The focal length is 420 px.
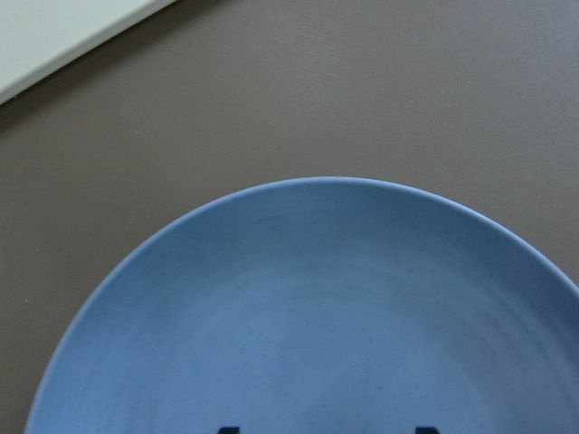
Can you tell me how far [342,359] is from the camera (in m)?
0.168

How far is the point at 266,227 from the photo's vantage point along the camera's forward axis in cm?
16.8

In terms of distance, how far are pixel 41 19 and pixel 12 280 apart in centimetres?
13.7

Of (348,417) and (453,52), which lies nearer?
(348,417)

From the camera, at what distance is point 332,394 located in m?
0.165

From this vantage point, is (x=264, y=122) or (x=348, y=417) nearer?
(x=348, y=417)

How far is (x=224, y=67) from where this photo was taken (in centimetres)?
20.9

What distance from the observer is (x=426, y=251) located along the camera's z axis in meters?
0.166

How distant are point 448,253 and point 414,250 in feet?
0.041

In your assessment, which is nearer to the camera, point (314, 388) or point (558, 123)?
point (314, 388)

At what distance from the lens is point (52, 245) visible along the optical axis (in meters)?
0.197

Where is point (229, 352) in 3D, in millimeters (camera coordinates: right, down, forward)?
(-25, 56, 171)

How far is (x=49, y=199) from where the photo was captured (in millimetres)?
203

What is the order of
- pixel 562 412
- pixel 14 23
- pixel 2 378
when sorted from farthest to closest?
pixel 14 23 → pixel 2 378 → pixel 562 412

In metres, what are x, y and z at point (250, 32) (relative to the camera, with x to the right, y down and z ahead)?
(-0.021, -0.093, 0.213)

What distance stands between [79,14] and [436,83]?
0.610 ft

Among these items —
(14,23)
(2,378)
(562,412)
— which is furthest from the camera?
(14,23)

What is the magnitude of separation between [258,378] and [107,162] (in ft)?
0.409

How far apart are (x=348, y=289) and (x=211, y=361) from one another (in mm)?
63

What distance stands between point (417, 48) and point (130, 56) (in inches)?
5.69

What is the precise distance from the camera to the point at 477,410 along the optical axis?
0.159 metres

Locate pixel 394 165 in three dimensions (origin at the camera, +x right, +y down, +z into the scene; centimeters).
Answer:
(4.7, -2.3, 18.9)

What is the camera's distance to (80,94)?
214 millimetres
